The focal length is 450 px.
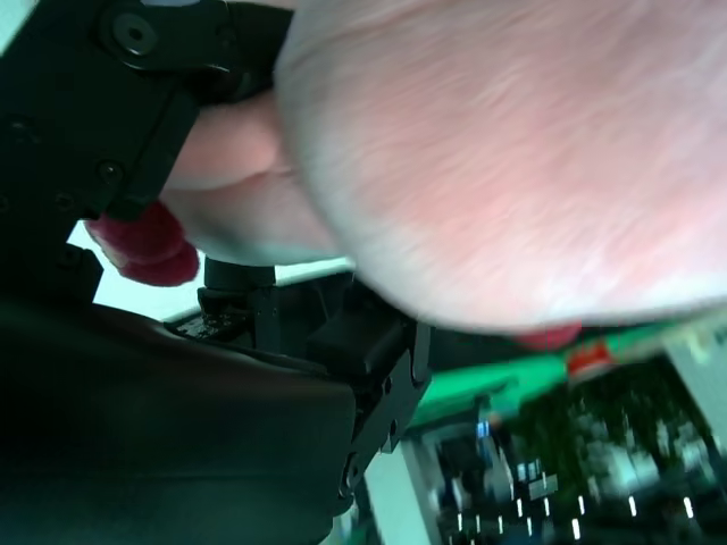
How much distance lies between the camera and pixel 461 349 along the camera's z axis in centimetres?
78.6

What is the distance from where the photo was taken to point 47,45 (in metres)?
0.055

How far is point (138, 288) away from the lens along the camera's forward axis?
379mm

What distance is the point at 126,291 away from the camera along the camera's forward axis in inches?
14.79

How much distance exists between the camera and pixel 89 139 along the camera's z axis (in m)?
0.060

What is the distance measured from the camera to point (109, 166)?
0.062m

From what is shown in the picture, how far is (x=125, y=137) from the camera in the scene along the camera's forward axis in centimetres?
6.2

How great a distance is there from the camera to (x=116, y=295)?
0.378 m
